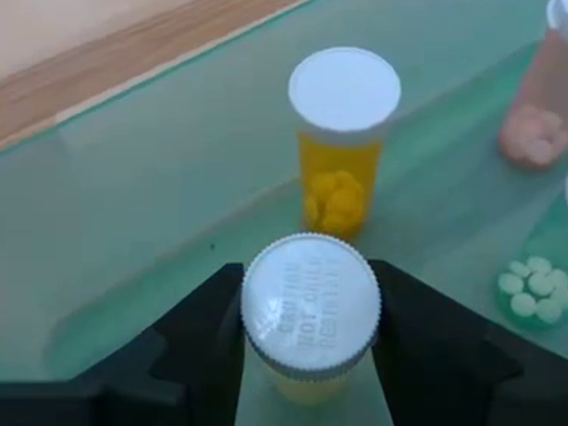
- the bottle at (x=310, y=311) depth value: 10 centimetres
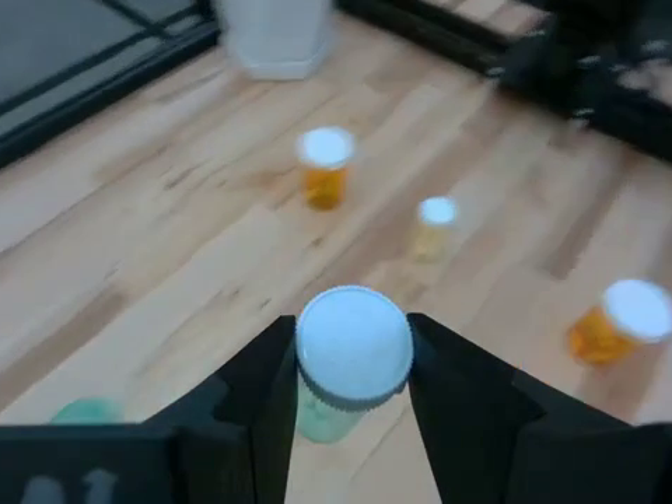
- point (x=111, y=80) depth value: 51 centimetres
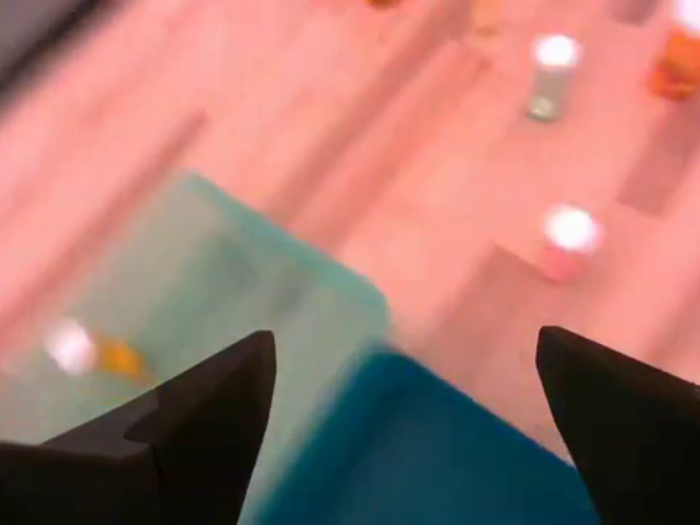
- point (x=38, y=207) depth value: 44 centimetres
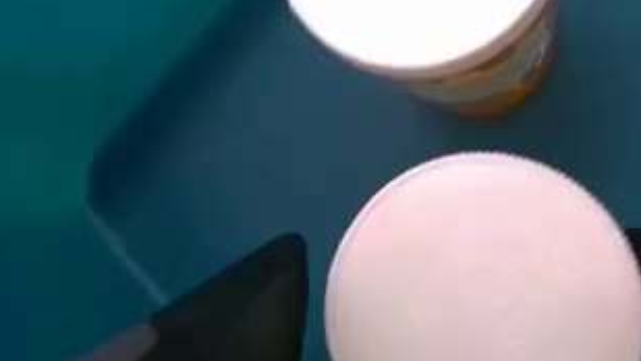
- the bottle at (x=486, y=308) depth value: 10 centimetres
